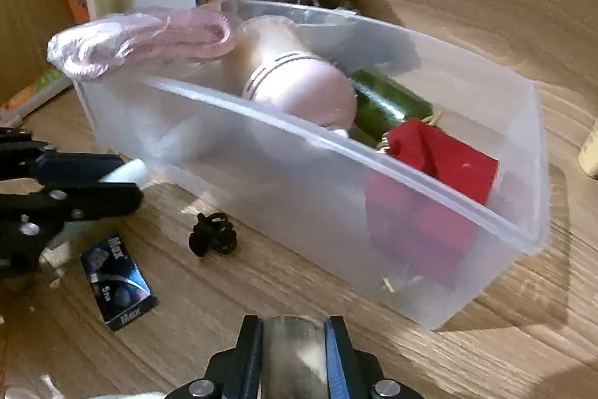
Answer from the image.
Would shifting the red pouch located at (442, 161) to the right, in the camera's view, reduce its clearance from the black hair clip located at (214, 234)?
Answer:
no
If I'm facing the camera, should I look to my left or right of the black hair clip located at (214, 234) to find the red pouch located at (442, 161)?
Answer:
left
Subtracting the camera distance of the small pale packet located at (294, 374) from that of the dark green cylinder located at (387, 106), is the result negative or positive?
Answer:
positive
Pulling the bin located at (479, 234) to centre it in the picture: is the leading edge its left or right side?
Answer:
left
